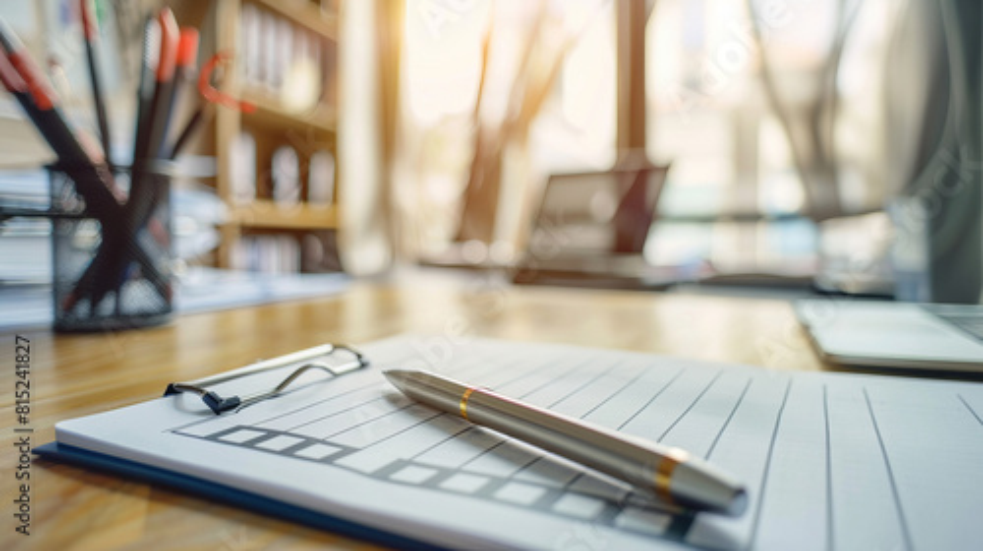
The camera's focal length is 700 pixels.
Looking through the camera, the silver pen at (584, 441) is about 230 mm away.
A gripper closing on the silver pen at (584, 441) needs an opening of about 12 mm.
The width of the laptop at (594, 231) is 325 mm.
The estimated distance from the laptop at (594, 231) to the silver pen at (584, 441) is 1057 mm.
